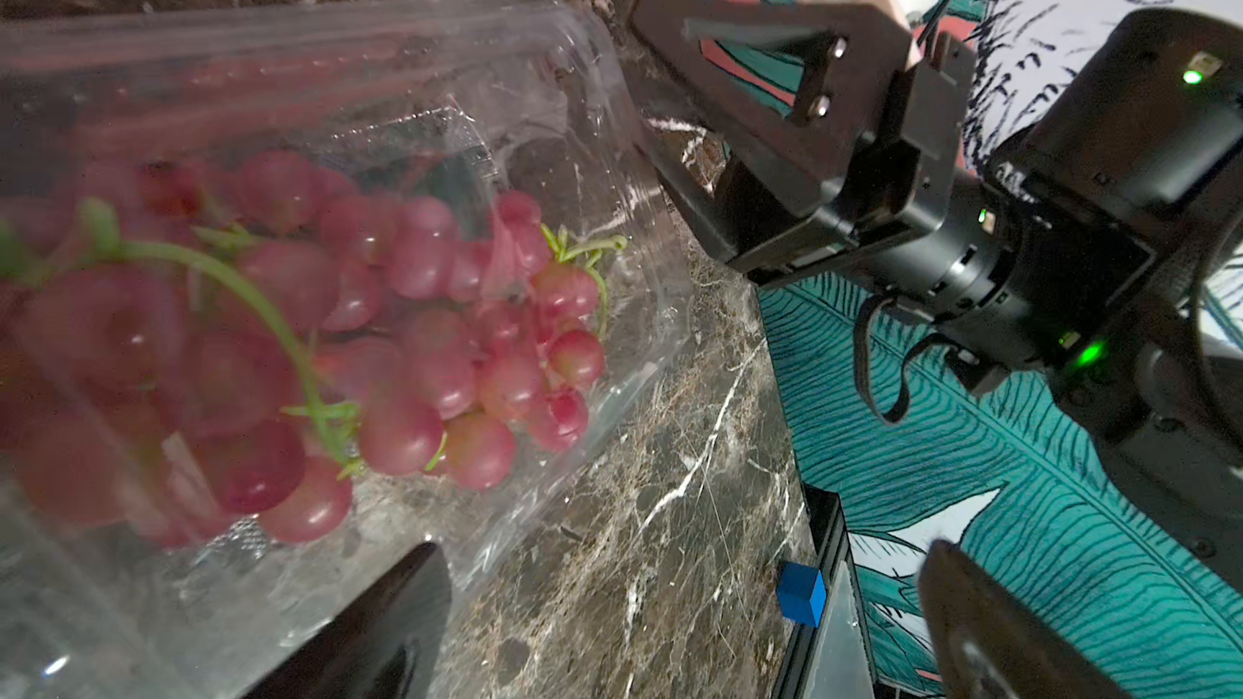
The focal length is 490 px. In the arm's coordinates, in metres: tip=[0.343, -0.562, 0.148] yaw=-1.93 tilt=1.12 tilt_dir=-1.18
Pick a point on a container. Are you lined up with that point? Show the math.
Container: at (146, 627)
Where the gripper would land if lowered straight down: (368, 495)
Offset right in the picture ≈ -0.049 m
Offset up in the picture ≈ -0.021 m
Picture right, in the arm's axes = (cos(yaw), sin(yaw)) = (cos(-1.93), sin(-1.93)) = (-0.352, -0.936)
Picture up, in the arm's axes = (-sin(yaw), cos(yaw)) = (0.936, -0.352)
Move = offset right × picture right + offset up × picture up = -0.049 × (-0.352, -0.936) + (-0.021) × (0.936, -0.352) = (-0.002, 0.053) m
Goal = tip + move = (0.343, -0.562) + (-0.002, 0.053) = (0.341, -0.509) m
Length of the move = √((-0.002)² + 0.053²) = 0.053 m
Lined up (within 0.02 m)? 0.053 ≥ 0.02, so no
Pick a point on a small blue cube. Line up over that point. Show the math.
Small blue cube: at (803, 585)
Where the gripper would land if lowered straight down: (368, 495)
Offset right in the picture ≈ 0.345 m
Offset up in the picture ≈ -0.118 m
Picture right, in the arm's axes = (cos(yaw), sin(yaw)) = (cos(-1.93), sin(-1.93)) = (-0.352, -0.936)
Picture up, in the arm's axes = (-sin(yaw), cos(yaw)) = (0.936, -0.352)
Move = offset right × picture right + offset up × picture up = 0.345 × (-0.352, -0.936) + (-0.118) × (0.936, -0.352) = (-0.232, -0.281) m
Goal = tip + move = (0.343, -0.562) + (-0.232, -0.281) = (0.111, -0.843) m
Length of the move = √((-0.232)² + (-0.281)²) = 0.364 m
Lined up before moving (within 0.02 m)? 0.364 ≥ 0.02, so no
